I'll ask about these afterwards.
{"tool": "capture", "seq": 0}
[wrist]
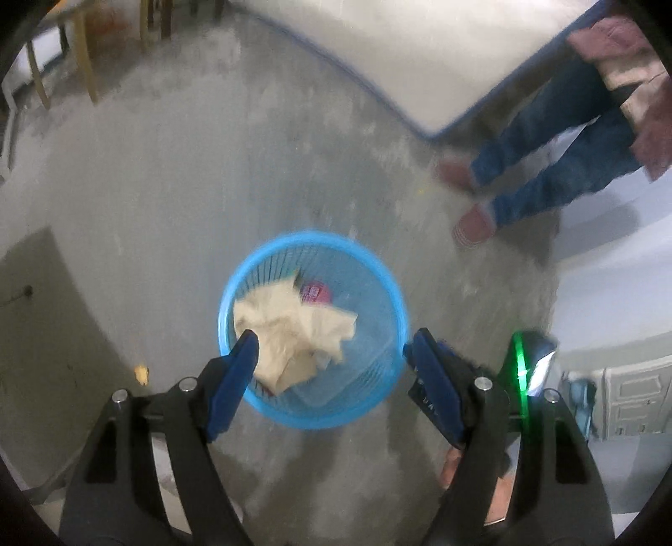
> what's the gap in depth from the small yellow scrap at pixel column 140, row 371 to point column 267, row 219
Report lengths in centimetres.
approx. 17.9 cm
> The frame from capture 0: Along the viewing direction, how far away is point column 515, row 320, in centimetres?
approx. 76.3 cm
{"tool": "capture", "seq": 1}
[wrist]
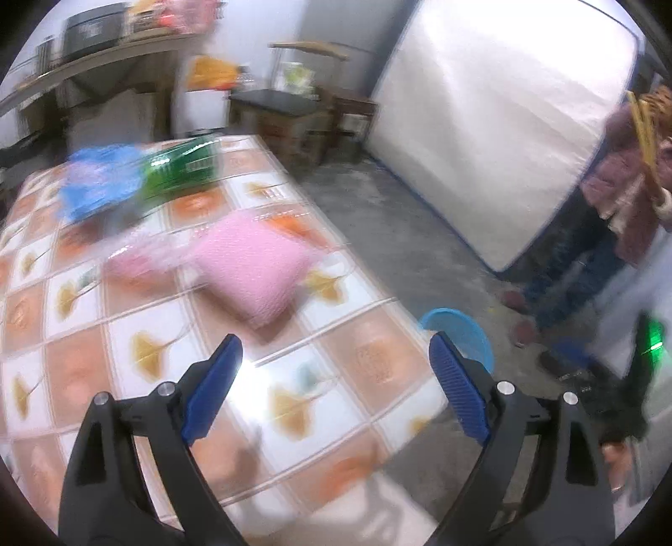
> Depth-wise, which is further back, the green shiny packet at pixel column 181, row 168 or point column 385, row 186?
point column 385, row 186
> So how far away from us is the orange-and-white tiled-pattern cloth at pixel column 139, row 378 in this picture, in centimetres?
approx. 15.9 cm
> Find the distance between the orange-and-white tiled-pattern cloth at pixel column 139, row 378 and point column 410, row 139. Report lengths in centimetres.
approx. 168.2 cm
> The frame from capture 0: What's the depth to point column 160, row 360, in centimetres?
approx. 38.7 cm
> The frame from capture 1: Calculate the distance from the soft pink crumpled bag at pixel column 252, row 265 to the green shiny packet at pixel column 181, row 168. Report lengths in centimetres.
approx. 21.5 cm
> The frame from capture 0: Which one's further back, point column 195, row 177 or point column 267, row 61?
point column 267, row 61
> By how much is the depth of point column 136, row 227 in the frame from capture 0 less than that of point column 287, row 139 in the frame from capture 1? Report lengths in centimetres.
53.2 cm
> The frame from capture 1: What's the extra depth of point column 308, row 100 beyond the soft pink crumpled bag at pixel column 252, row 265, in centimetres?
approx. 86.2 cm
